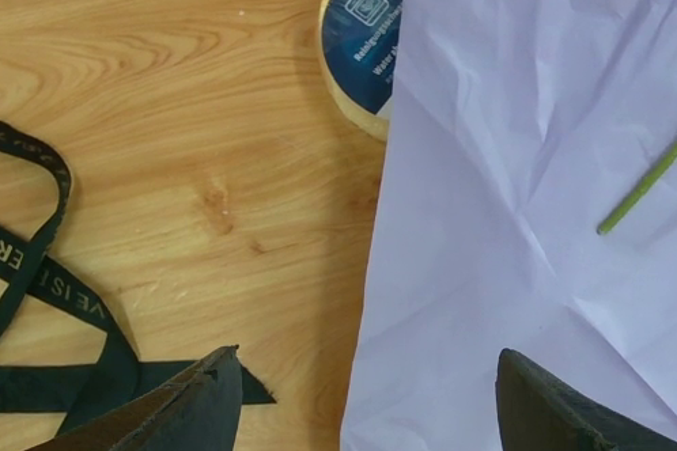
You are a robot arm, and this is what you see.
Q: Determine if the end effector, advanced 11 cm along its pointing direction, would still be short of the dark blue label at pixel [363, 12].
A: yes
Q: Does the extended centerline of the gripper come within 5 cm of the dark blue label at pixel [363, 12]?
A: yes
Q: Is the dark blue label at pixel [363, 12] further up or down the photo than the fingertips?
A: up
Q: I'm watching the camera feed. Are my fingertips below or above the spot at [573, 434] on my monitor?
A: above
